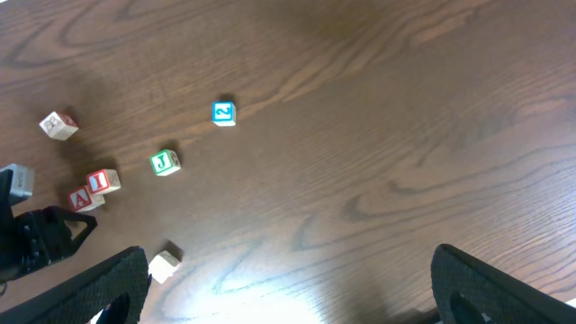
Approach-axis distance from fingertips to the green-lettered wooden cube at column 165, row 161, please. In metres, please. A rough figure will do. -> 0.32m along the approach axis.
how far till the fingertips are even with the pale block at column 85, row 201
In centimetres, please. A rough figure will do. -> Around 29cm to go.
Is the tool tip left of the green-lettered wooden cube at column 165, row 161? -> no
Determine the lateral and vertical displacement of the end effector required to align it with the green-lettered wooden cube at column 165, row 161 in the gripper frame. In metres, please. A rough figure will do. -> Go 0.18m to the left and 0.11m down.
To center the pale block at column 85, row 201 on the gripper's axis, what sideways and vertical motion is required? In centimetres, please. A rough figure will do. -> Move 30cm to the left and 16cm down.
